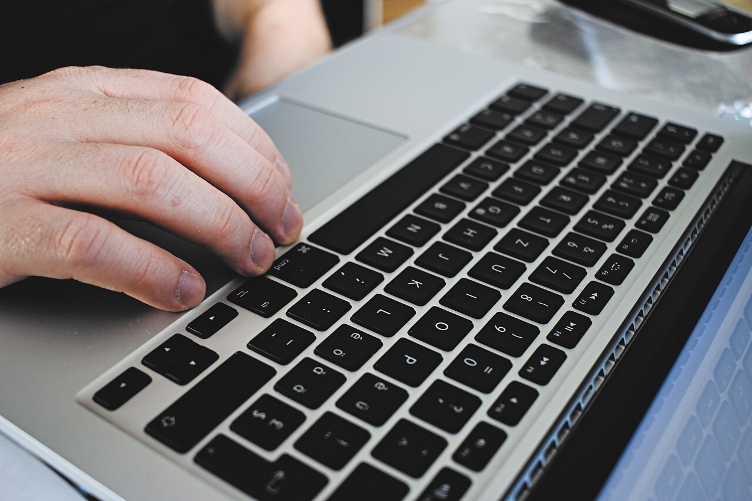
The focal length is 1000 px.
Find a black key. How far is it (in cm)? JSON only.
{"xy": [387, 200], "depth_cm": 39.3}
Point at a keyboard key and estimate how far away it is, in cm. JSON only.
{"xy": [210, 402], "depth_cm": 31.2}
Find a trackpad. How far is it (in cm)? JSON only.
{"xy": [322, 147], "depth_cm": 43.8}
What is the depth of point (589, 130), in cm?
43.6
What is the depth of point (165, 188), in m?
0.345
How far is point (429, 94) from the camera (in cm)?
47.3
